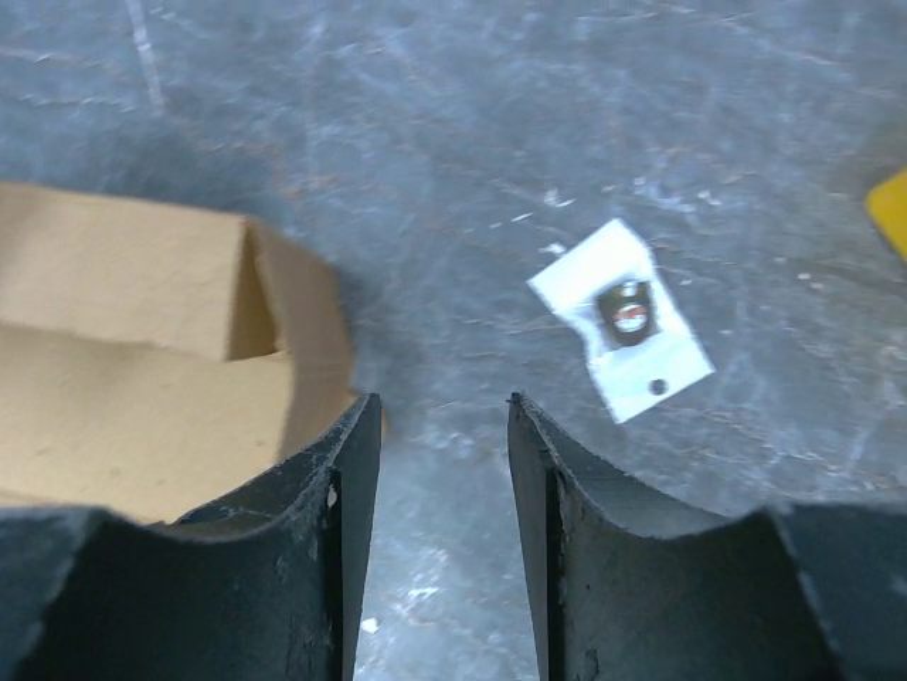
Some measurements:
Input: Ignore everything else; how wide is the small plastic bag at (603, 287) (mm)? A rough figure will do. Return JSON.
Output: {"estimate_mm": 45}
Input: I need to know which of the small plastic bag at (603, 287) and the cardboard at (124, 329) is farther from the camera. Return JSON.
Output: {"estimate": "small plastic bag"}
Input: In the real world, how long is the small plastic bag at (603, 287) (mm)? A rough figure will do. Return JSON.
Output: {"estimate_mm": 83}
